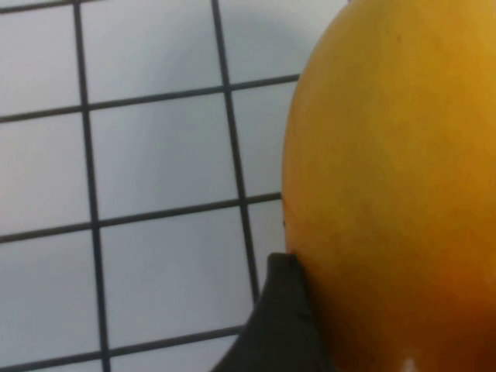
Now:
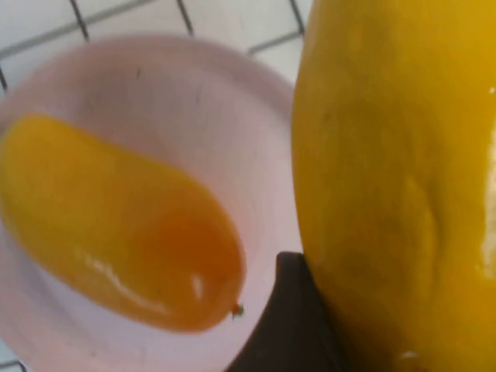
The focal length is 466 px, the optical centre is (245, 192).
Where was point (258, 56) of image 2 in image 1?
out of view
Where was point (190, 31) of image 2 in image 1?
out of view
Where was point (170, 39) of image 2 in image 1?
out of view
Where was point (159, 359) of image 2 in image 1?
out of view
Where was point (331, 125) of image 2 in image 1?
moved
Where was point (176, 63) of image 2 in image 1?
out of view
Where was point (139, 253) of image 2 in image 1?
out of view
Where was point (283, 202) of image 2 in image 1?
out of view
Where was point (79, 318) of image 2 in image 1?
out of view
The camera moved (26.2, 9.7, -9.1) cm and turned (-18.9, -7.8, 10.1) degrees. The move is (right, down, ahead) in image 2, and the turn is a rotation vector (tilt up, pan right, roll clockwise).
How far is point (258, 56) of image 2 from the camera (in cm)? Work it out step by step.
In image 1: out of view, so can't triangulate
Depth ≈ 22.8 cm
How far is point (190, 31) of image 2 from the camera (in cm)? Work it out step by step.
In image 1: out of view, so can't triangulate
Depth ≈ 23.2 cm
